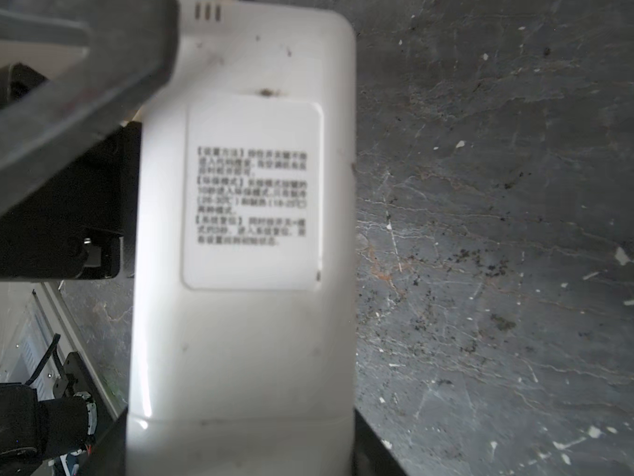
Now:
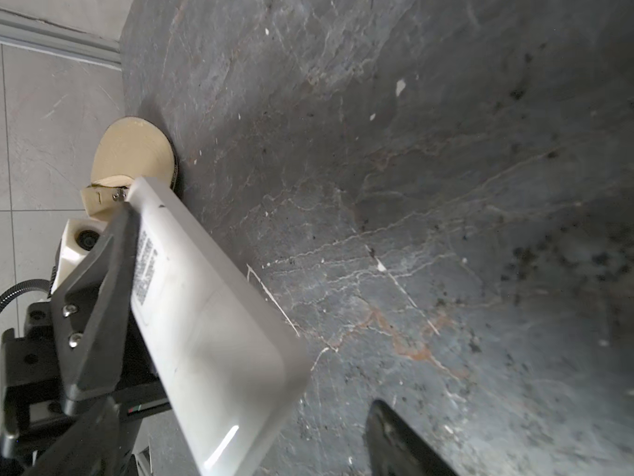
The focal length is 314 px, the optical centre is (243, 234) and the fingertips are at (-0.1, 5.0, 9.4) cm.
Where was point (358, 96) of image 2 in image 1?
[435, 131]
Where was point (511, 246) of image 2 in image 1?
[461, 247]
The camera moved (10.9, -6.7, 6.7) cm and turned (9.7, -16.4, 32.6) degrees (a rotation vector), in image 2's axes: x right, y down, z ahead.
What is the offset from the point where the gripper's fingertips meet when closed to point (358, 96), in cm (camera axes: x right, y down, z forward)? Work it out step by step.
Same point in image 1: (435, 131)
Lens distortion: small, but non-square pixels can throw off triangulation
Depth by eye: about 15.9 cm
Right of the camera: about 5.9 cm
Down from the camera: about -6.6 cm
From the fingertips = (right, down, depth) - fingertips = (5.9, -6.6, 15.9) - (-0.1, 5.0, 9.4) = (6.0, -11.6, 6.5) cm
Is that point where the fingertips would close? no
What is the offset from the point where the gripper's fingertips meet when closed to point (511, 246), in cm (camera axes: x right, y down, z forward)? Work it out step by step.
Same point in image 1: (461, 247)
Lens distortion: small
Corrected for the turn = (461, 247) rotated by (-9.7, 16.4, -32.6) degrees = (600, 126)
Parallax in y = 126 - 246 = -120 px
Pixels from centre = 126 - 234 = -108 px
Depth = (focal length * move down - pixels from centre * move ahead) / parallax = (314 * (-6.7) - (-108) * 6.7) / (-120) = (-2103.8 - (-723.6)) / (-120) = -1380.2 / (-120) = 11.5 cm
Right of the camera = (x - centre x) * depth / focal length = (511 - 243) * 11.5 / 314 = 9.8 cm
Down from the camera = (y - centre y) * depth / focal length = (246 - 234) * 11.5 / 314 = 0.4 cm
From the fingertips = (right, down, depth) - fingertips = (9.8, 0.4, 11.5) - (-0.1, 5.0, 9.4) = (9.9, -4.6, 2.1) cm
Is that point where the fingertips would close? no
